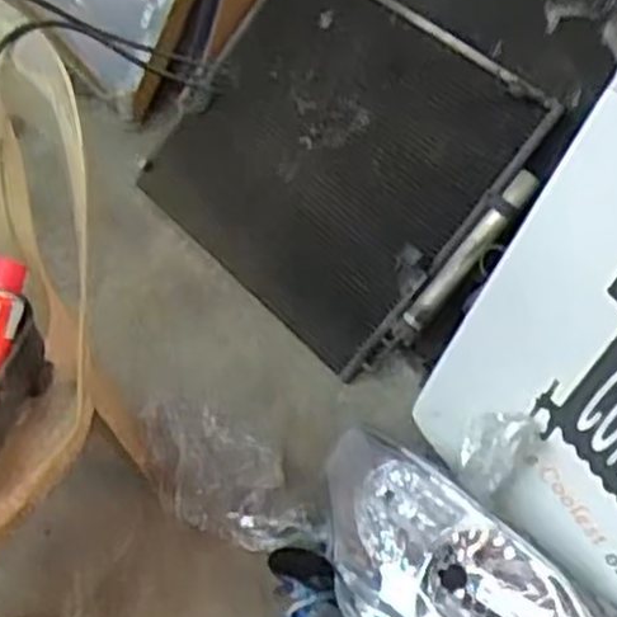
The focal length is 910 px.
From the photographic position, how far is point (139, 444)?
130.9 cm

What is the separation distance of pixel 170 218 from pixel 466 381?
63.1 cm

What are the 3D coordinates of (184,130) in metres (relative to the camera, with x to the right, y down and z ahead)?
(-0.218, -0.311, 1.607)

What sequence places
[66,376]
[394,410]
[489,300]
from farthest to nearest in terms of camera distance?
[394,410] → [489,300] → [66,376]

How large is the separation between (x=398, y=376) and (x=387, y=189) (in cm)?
29.5

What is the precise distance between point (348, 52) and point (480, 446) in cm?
67.9

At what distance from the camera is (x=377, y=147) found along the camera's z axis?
1.457m

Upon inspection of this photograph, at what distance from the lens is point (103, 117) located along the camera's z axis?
173.7 centimetres

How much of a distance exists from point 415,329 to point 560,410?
0.936ft

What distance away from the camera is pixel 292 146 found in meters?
1.535

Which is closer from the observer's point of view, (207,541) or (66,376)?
(66,376)

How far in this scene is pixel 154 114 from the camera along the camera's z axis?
1699 mm

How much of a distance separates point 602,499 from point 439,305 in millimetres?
389

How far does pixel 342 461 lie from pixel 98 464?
41.1cm

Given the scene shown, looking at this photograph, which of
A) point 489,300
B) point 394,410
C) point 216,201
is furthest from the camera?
point 216,201

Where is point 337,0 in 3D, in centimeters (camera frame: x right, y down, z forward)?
(4.5, -49.7, 151.0)

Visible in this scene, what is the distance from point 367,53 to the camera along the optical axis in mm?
1463

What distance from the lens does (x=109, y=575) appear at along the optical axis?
124.2 centimetres

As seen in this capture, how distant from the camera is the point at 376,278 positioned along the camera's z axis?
56.59 inches

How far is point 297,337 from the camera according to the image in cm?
148.1

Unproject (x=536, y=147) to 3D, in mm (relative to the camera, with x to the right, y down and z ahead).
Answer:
(332, -233, 1357)

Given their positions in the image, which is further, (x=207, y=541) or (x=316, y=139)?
(x=316, y=139)
